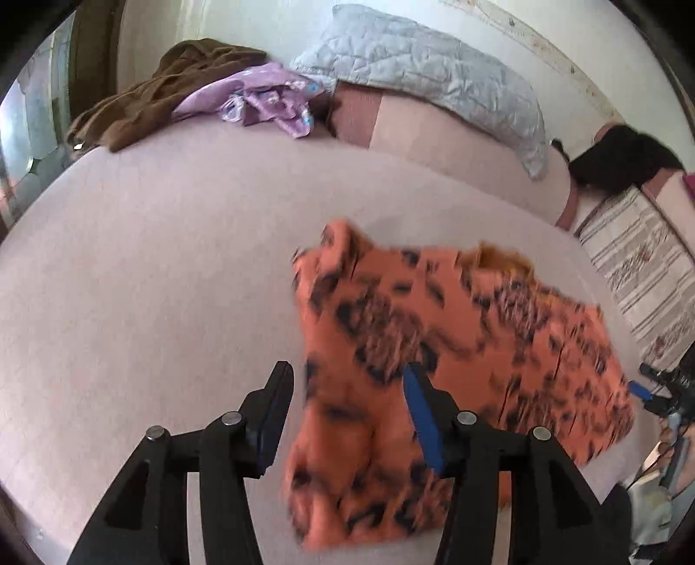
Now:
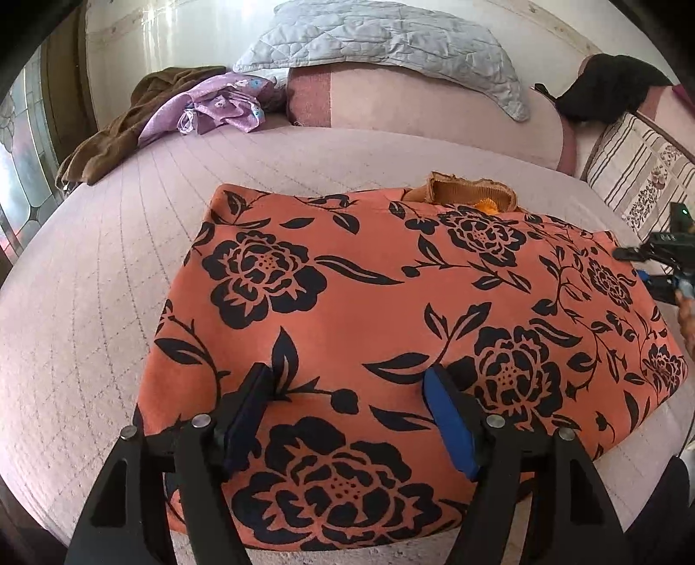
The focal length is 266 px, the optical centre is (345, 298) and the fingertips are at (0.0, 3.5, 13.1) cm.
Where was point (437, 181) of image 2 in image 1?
[483, 249]
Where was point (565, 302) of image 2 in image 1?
[562, 373]
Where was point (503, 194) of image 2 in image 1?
[525, 265]
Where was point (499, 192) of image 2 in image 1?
[522, 263]
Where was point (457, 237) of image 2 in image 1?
[500, 314]
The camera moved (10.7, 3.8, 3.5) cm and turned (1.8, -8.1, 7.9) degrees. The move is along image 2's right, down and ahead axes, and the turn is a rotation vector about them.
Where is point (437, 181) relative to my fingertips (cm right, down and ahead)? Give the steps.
In image 1: (483, 249)
Lens distortion: too large to triangulate
Estimated depth ≈ 22.7 cm
Right of the camera ≈ 8.9 cm
Down from the camera ≈ -11.3 cm
Offset = (right, down, depth) − fingertips = (8.9, -11.3, 22.7) − (0.0, 3.5, 13.1) = (8.9, -14.8, 9.6) cm
Between the fingers? no
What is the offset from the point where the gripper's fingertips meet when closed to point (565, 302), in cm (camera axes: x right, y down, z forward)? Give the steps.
In image 1: (562, 373)
Lens distortion: too large to triangulate
Estimated depth ≈ 14.5 cm
Right of the camera ≈ 16.2 cm
Down from the camera ≈ 0.2 cm
Offset = (right, down, depth) − fingertips = (16.2, 0.2, 14.5) − (0.0, 3.5, 13.1) = (16.2, -3.3, 1.4) cm
Between the fingers? no
